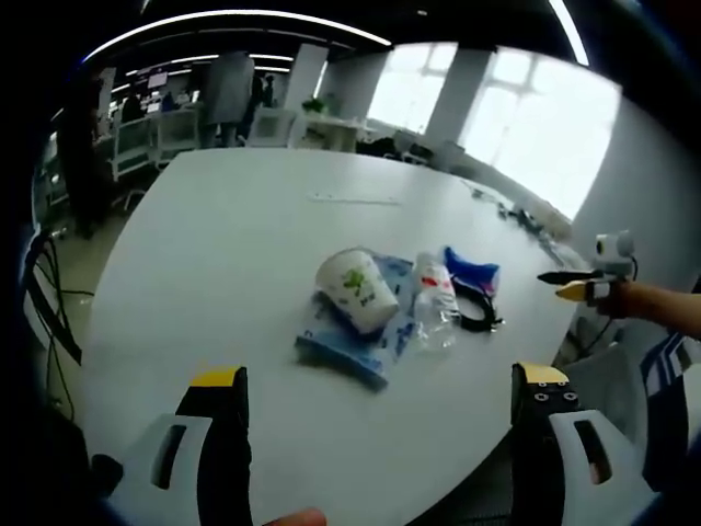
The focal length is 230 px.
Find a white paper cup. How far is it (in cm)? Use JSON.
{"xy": [348, 278], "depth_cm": 24.2}
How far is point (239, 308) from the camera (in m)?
0.245
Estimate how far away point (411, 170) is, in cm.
116.7
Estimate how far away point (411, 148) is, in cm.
264.0
